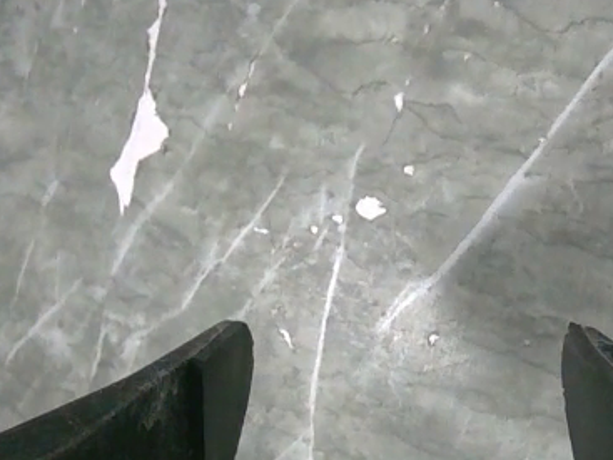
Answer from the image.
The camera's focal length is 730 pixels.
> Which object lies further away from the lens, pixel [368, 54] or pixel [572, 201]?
pixel [368, 54]
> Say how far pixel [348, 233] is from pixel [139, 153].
7.7 centimetres
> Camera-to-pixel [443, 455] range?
18.7 centimetres
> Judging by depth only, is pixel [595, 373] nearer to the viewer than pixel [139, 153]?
yes
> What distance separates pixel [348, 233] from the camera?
19.7 centimetres
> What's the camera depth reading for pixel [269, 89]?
20.7 centimetres
